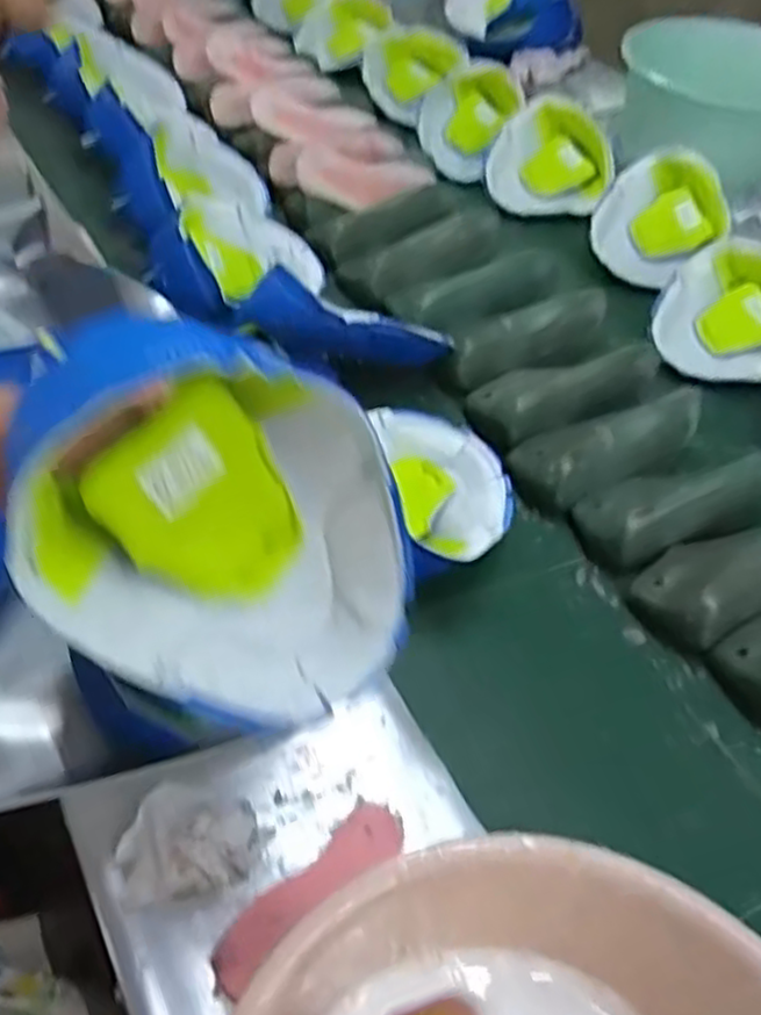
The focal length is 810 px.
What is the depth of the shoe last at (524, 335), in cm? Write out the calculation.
Edge pixels: (442, 371), (607, 312)
Actual size ≈ 19.7 cm
Size in pixels = sqrt((607 - 442)^2 + (371 - 312)^2) = 175 px
Depth = focal length * actual size / size in pixels = 810 * 19.7 / 175 = 91.2 cm
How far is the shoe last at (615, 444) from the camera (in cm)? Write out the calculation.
Edge pixels: (517, 489), (701, 404)
Actual size ≈ 20.0 cm
Size in pixels = sqrt((701 - 517)^2 + (489 - 404)^2) = 203 px
Depth = focal length * actual size / size in pixels = 810 * 20.0 / 203 = 79.8 cm
